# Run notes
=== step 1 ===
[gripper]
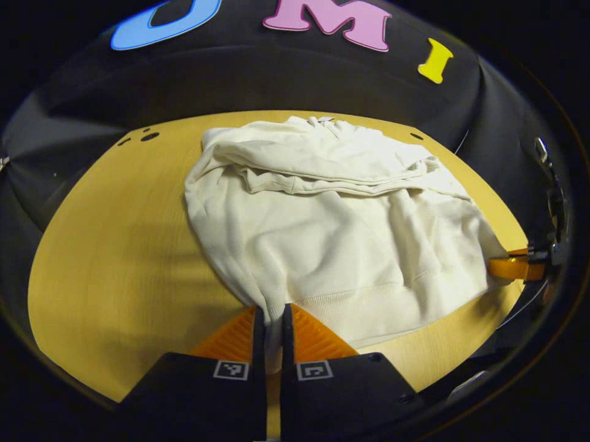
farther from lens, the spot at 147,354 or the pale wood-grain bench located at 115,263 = pale wood-grain bench located at 115,263
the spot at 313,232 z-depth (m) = 0.185
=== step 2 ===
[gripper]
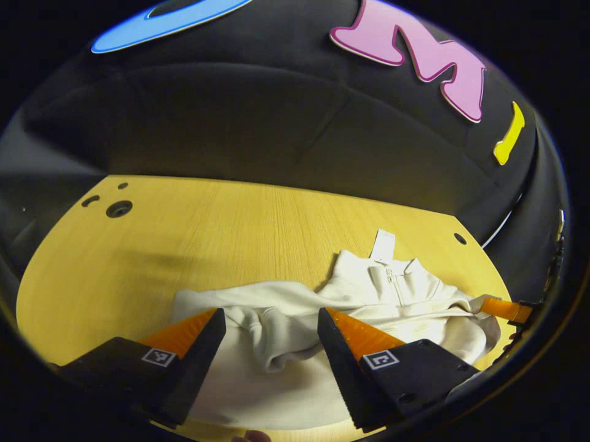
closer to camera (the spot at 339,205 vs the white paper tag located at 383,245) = white paper tag located at 383,245
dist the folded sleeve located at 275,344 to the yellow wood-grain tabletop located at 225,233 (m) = 0.185
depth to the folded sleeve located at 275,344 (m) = 0.140
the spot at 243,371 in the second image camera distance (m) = 0.120
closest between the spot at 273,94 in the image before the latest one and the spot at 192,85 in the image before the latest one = spot at 192,85 in the image before the latest one
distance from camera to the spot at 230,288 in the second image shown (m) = 0.195
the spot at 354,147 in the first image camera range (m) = 0.337
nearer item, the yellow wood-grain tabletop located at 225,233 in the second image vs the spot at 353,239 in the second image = yellow wood-grain tabletop located at 225,233 in the second image
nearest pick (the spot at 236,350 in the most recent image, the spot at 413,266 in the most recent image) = spot at 236,350 in the most recent image
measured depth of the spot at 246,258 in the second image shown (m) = 0.244
